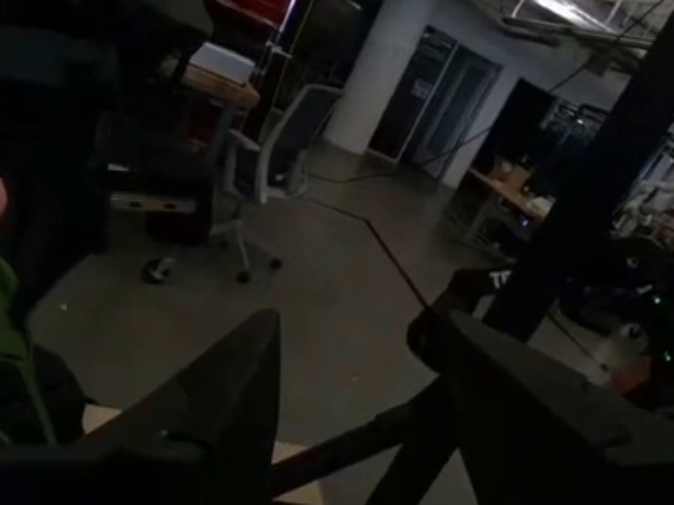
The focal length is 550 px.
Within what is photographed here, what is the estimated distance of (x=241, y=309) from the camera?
276.3cm

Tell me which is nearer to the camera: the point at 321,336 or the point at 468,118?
the point at 321,336

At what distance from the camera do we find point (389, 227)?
17.025 ft

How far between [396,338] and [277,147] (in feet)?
4.32

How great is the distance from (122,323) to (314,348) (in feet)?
3.08

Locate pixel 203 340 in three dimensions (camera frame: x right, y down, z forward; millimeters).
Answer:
(-585, 384, 2402)

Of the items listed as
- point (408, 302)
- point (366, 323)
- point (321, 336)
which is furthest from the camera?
point (408, 302)

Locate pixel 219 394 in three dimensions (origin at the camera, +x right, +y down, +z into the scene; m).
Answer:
(-0.015, 0.018, 0.070)

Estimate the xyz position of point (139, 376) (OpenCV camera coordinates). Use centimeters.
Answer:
(-73.4, 45.7, 202.0)

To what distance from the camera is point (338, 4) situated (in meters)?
5.53

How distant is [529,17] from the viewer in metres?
5.68

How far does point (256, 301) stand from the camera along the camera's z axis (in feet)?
9.60

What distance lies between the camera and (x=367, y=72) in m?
5.98

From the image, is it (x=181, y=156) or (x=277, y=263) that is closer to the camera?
(x=181, y=156)

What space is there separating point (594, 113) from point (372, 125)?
7.365 ft

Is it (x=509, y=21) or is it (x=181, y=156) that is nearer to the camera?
(x=181, y=156)

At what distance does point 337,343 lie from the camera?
2.90 meters

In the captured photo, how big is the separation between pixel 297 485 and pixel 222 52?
222.4 cm

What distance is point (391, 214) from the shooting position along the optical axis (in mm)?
5595

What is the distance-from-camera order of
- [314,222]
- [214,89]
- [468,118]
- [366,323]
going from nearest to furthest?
[214,89]
[366,323]
[314,222]
[468,118]

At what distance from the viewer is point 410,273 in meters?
4.34

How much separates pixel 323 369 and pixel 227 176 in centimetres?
111.3

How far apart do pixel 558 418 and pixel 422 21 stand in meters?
6.28
